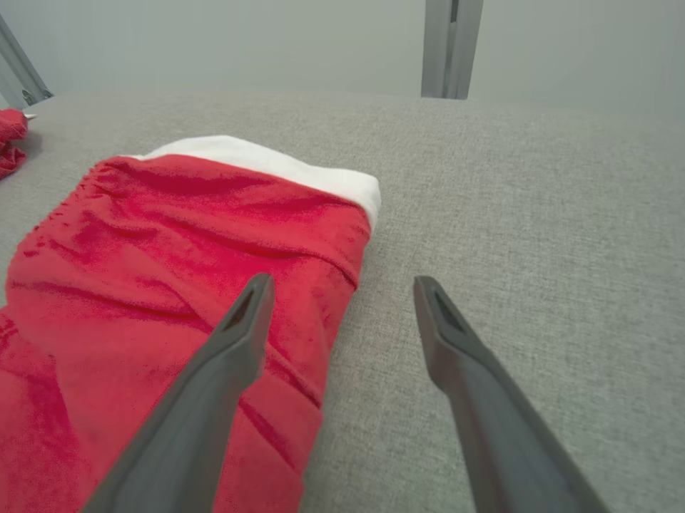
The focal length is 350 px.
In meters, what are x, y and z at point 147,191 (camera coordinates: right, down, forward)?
(-0.088, -0.030, 0.155)

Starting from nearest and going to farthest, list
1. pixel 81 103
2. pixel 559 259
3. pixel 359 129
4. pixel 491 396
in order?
1. pixel 491 396
2. pixel 559 259
3. pixel 359 129
4. pixel 81 103

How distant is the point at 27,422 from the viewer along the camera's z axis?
113mm

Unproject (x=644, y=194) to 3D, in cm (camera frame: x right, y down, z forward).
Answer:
(16.4, -3.4, 19.2)

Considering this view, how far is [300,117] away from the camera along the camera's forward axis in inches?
11.43

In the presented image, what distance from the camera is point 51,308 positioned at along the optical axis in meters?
0.130

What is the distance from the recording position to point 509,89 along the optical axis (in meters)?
0.542

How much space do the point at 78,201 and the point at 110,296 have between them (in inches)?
2.43

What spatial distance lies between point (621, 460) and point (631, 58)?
0.563 m

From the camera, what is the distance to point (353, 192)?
143 millimetres

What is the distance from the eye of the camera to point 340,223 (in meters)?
0.138

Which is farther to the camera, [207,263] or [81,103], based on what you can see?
[81,103]

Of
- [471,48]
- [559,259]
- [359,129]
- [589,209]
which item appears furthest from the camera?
[471,48]

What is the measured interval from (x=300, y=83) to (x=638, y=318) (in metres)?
0.637

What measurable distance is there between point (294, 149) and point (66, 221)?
5.86 inches

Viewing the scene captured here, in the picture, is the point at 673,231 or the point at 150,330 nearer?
the point at 150,330

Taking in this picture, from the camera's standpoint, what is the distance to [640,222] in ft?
0.582

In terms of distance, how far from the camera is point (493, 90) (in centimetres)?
55.1

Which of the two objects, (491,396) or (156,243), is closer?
(491,396)

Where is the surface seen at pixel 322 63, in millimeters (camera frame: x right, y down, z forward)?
(-35, -336, 605)

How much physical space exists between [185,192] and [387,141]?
150 millimetres

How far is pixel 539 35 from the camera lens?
18.83 inches

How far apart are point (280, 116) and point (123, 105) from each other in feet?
0.630
